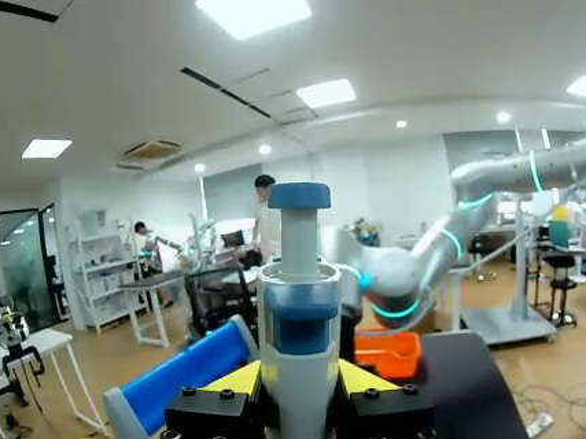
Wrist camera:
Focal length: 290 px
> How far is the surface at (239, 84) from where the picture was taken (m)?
Estimated at 2.722 meters.
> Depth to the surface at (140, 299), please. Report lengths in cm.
Depth: 456.2 centimeters.
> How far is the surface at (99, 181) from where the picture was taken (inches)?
About 170.5 inches from the camera.
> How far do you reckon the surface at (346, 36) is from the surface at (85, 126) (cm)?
Estimated: 281.8 centimeters.
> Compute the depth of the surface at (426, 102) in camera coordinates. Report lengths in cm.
About 351.3 centimeters from the camera.
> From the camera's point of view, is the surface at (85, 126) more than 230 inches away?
No
